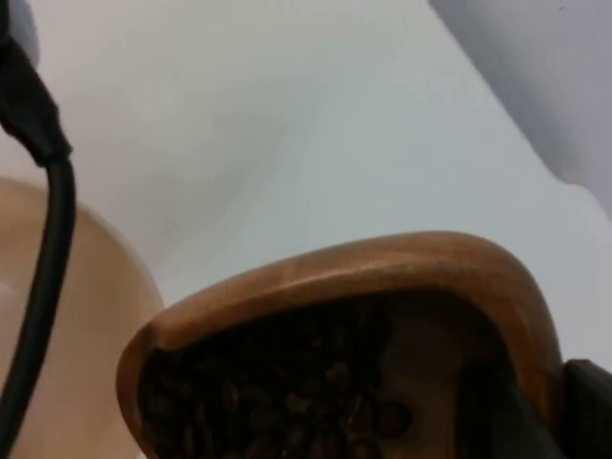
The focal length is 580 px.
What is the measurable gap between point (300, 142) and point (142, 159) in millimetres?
119

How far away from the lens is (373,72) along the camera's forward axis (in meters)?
0.478

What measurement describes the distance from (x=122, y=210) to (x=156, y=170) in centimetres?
3.5

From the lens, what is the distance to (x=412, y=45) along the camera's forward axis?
0.501 meters

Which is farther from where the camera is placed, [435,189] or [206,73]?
[435,189]

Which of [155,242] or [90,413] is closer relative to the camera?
[90,413]

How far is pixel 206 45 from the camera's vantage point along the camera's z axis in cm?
41.0

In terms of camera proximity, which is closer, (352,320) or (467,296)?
(467,296)

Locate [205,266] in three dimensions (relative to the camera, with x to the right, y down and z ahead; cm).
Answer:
(-6.7, 1.4, 39.3)

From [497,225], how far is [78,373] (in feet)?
1.214

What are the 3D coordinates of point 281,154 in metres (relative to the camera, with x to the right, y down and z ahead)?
(-0.017, -0.068, 0.430)

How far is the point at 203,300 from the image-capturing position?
0.410 feet

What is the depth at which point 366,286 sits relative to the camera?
4.36 inches

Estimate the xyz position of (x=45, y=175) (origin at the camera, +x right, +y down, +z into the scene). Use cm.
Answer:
(-15.5, -4.2, 35.1)

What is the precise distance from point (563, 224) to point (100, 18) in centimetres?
44.7

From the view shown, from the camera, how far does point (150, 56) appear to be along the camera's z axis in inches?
15.35

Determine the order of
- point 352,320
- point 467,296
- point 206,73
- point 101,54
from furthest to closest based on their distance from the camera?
point 206,73, point 101,54, point 352,320, point 467,296

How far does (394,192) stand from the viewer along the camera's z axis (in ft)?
1.564

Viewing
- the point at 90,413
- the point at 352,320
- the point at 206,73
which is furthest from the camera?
the point at 206,73

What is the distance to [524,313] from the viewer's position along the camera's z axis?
10.7 cm

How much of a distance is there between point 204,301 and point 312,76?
1.166 feet

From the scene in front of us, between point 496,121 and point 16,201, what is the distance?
1.337 feet

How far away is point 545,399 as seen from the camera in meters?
0.109
